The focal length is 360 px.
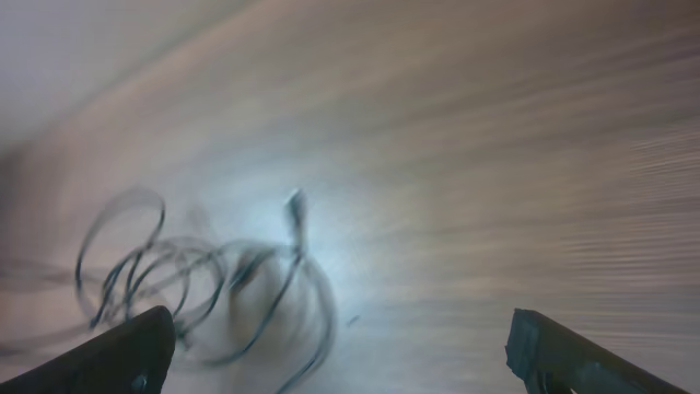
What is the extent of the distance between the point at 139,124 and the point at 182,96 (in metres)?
0.10

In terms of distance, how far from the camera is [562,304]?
0.771ft

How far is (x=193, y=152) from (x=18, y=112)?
0.53m

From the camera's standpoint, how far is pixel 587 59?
0.25m

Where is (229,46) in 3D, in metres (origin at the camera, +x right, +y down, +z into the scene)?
(-0.153, -0.194, 0.459)

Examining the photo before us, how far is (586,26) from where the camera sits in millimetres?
255

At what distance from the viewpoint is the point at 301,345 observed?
33.1 cm

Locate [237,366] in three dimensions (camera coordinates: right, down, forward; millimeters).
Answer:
(-113, 176, 365)

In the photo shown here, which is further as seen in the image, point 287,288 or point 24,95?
point 24,95

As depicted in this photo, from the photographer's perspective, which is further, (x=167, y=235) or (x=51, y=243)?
(x=51, y=243)

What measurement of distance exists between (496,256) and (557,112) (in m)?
0.11

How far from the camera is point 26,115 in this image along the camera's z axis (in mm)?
714

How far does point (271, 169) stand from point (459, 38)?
0.22m

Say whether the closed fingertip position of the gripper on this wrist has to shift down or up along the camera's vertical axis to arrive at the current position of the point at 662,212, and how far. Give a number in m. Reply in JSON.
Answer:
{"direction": "up", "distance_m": 0.024}

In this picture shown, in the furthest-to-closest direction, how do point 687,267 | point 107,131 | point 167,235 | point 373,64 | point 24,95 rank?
point 24,95 > point 107,131 > point 167,235 > point 373,64 > point 687,267

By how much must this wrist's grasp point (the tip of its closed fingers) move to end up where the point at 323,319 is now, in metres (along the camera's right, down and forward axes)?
(-0.021, 0.078, 0.229)

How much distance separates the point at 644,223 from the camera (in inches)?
8.68

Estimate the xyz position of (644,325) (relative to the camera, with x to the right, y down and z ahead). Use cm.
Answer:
(18.0, 7.8, 21.2)

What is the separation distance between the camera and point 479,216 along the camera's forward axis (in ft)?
0.89

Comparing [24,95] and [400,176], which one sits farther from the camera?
[24,95]

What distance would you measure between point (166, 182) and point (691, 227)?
1.727 ft

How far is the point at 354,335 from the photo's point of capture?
12.04 inches

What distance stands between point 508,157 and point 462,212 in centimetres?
5.4

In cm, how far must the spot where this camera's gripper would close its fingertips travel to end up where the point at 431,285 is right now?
20.0

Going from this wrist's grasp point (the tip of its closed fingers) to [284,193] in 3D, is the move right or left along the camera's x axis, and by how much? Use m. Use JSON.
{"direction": "left", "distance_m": 0.064}

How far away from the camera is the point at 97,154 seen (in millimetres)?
592

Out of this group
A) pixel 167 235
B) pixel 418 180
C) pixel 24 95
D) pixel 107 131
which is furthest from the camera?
pixel 24 95
